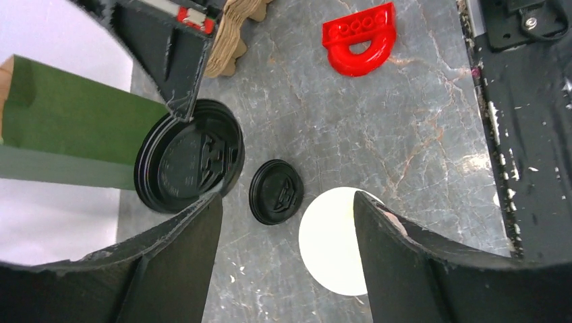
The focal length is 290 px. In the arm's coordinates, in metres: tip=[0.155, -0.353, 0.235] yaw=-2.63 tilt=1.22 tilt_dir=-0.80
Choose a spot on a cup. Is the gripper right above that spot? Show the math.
Cup: pixel (329, 252)
Going straight down, the gripper lands at: (401, 219)
Offset right in the image ≈ -0.035 m
Offset up in the image ≈ -0.031 m
Image right, in the arm's axes = (cos(yaw), sin(yaw)) = (cos(-2.63), sin(-2.63)) = (-0.872, -0.490)
Image up, in the arm's axes = (-sin(yaw), cos(yaw)) = (0.490, -0.872)
Move = offset right * image right + offset up * image up = -0.035 * (-0.872, -0.490) + (-0.031) * (0.490, -0.872) = (0.015, 0.044) m
Goal = tip + move = (0.155, -0.353) + (0.015, 0.044) = (0.170, -0.309) m
Length of the move = sqrt(0.015^2 + 0.044^2) = 0.046 m
Lined up (within 0.02 m)? 0.046 >= 0.02, so no
